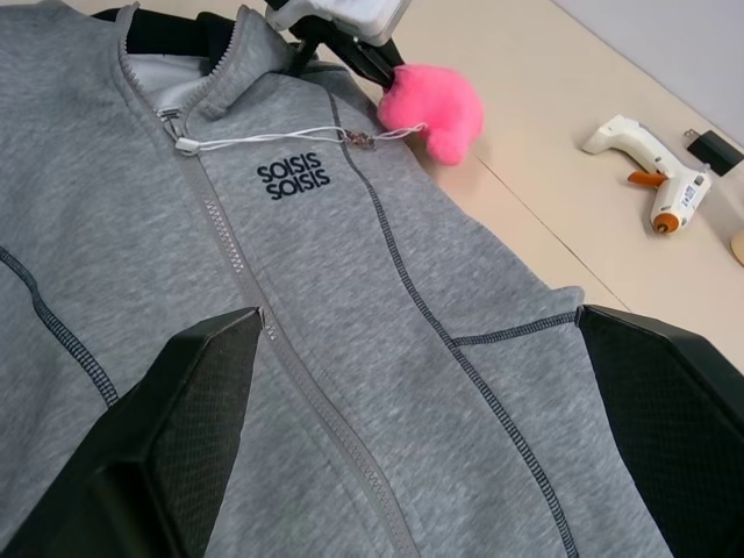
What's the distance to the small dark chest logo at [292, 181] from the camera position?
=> ~291 mm.
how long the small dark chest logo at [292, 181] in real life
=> ~39 mm.
